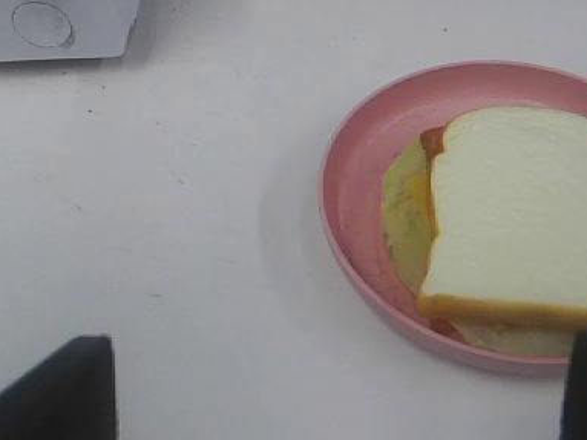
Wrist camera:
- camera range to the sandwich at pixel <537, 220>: 37.3 cm
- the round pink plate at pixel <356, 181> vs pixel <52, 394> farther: the round pink plate at pixel <356, 181>
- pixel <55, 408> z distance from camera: 9.8 cm
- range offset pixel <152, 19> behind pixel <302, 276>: 14.6 cm
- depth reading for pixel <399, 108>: 47.3 cm
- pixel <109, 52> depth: 51.5 cm
